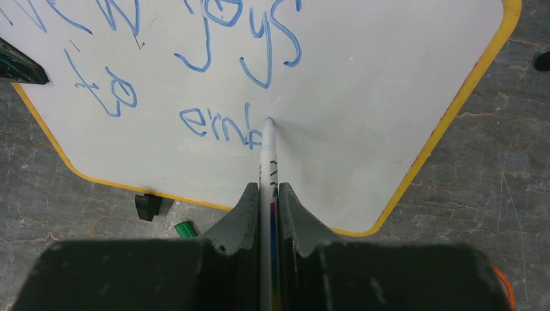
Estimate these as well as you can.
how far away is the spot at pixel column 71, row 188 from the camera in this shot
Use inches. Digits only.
11.8

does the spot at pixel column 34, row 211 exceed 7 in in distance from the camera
Yes.

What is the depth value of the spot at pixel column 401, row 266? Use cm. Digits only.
3.2

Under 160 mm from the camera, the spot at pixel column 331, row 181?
No.

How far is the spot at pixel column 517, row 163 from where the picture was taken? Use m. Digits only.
0.280

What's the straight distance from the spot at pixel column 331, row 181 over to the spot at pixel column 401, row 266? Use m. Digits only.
0.190

